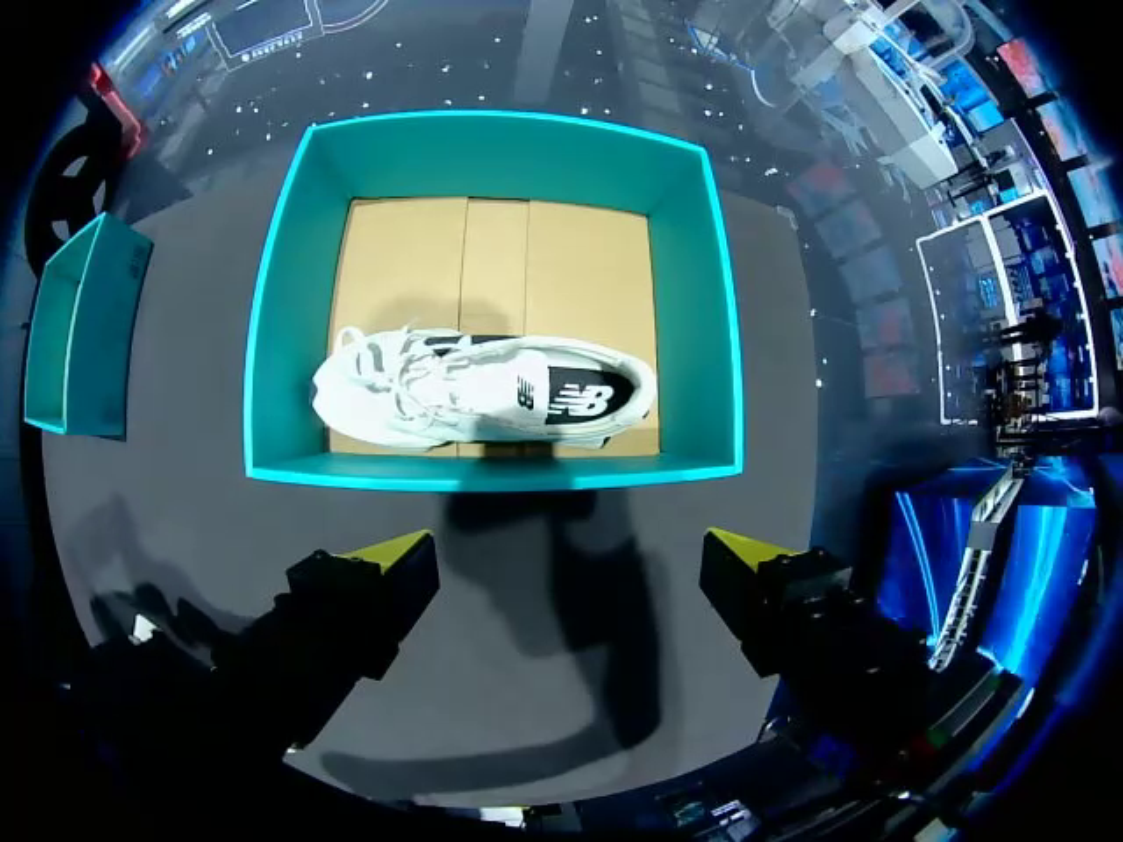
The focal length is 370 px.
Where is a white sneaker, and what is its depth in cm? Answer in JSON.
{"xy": [414, 390], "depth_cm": 26.1}
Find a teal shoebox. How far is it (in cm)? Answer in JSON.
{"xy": [423, 153], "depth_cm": 27.5}
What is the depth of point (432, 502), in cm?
34.5
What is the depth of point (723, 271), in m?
0.273
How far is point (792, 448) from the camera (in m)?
0.447
